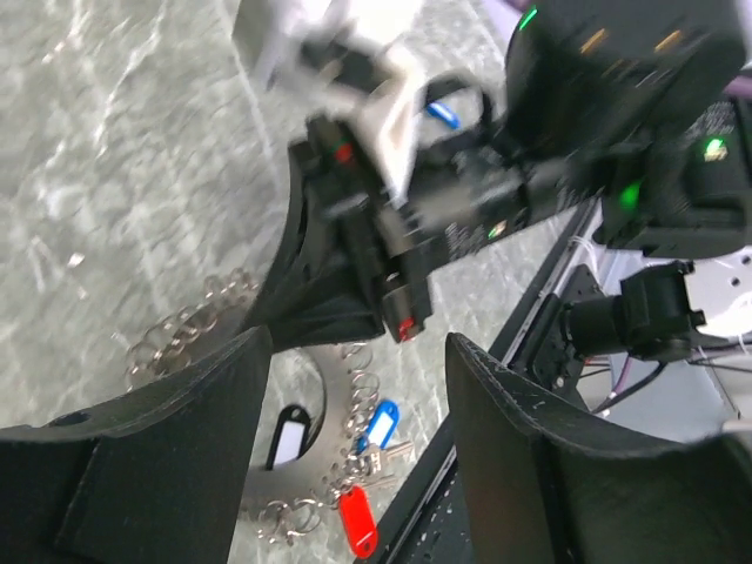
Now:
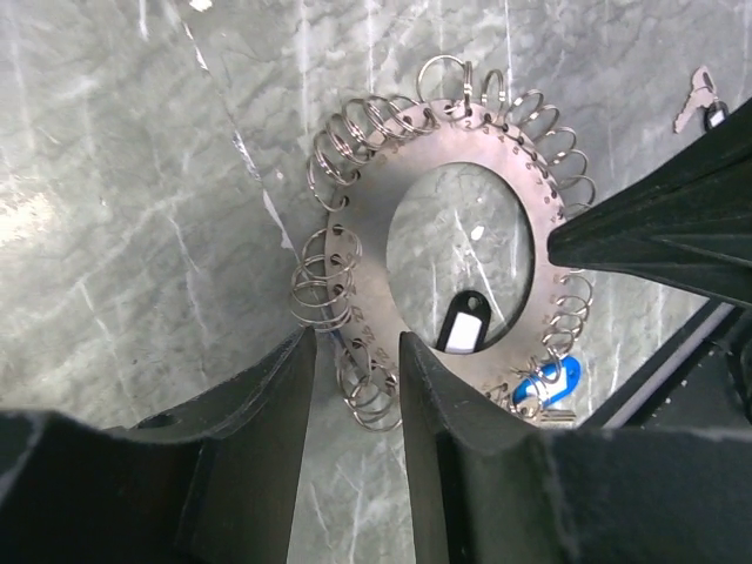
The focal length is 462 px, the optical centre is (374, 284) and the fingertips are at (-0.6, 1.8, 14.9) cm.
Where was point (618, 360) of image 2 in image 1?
[437, 399]
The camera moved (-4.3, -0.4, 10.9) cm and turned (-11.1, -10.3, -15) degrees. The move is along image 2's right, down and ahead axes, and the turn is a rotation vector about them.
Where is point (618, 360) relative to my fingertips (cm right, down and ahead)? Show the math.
In image 1: (437, 399)
Lens distortion: small
Without the rotation = (437, 399) rotated by (11.1, 10.3, 15) degrees = (499, 334)
Disparity in x = 499 − 618 = -119 px
Pixels from centre = 499 − 374 = 125 px
Depth = (focal length × move right − pixels from centre × move ahead) / disparity = (462 × (-4.3) − 125 × 10.9) / (-119) = (-1986.6 − 1362.5) / (-119) = -3349.1 / (-119) = 28.1 cm
Right of the camera ≈ 15.0 cm
Down from the camera ≈ 4.6 cm
From the fingertips = (right, down, depth) − fingertips = (15.0, 4.6, 28.1) − (-0.6, 1.8, 14.9) = (15.6, 2.8, 13.2) cm
If I closed now, would that point be between the fingertips? no
